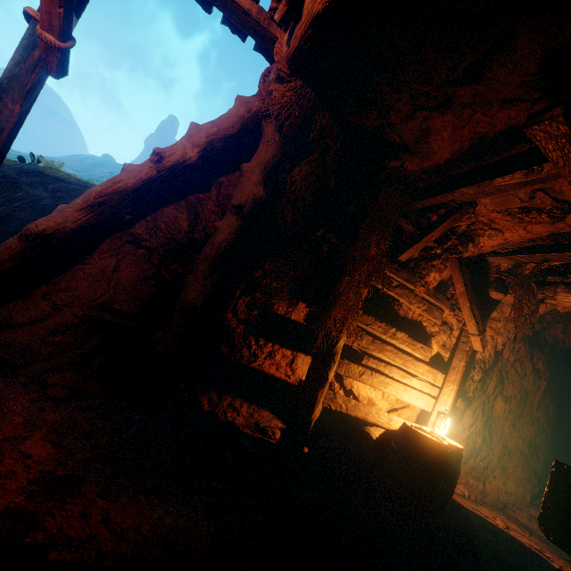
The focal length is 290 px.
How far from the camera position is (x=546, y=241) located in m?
4.37

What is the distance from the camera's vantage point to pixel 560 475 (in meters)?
3.08

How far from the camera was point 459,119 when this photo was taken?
311 cm

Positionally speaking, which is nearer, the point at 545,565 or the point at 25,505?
the point at 25,505

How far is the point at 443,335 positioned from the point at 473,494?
3.69 meters

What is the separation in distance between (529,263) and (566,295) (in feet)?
2.38

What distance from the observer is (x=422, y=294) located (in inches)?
197

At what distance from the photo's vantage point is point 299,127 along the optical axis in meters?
3.23

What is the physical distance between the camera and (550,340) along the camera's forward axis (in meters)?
6.70

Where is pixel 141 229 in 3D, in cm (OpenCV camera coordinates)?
(-172, -67, 341)

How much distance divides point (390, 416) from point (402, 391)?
47cm

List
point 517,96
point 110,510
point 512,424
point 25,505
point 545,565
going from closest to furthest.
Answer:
point 25,505 < point 110,510 < point 517,96 < point 545,565 < point 512,424

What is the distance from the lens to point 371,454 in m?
4.24

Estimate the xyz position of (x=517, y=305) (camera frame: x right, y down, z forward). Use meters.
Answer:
(3.63, 0.31, 4.47)

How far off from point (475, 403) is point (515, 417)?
4.31 ft

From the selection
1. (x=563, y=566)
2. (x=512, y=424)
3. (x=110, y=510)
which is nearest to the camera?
(x=110, y=510)

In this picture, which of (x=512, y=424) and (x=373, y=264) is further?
(x=512, y=424)

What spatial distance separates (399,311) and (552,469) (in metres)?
2.59

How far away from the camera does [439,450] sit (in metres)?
3.72

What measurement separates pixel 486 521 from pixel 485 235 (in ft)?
16.0

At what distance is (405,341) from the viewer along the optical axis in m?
4.86

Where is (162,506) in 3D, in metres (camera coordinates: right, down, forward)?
(-0.86, 1.54, 2.00)

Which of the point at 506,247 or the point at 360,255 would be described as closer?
the point at 360,255
